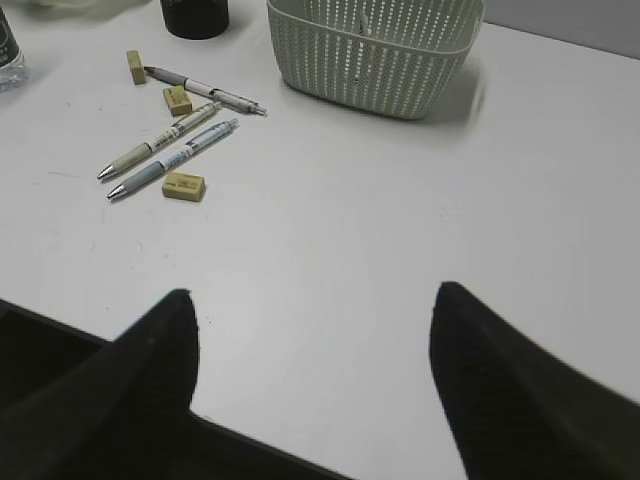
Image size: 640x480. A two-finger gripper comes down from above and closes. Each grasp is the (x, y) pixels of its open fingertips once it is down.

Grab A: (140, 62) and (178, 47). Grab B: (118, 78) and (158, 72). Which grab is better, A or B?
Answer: B

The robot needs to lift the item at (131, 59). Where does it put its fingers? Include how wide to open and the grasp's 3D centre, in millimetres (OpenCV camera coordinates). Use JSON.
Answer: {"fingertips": [[121, 75], [154, 70]], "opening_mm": 34, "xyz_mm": [-197, -158, 529]}

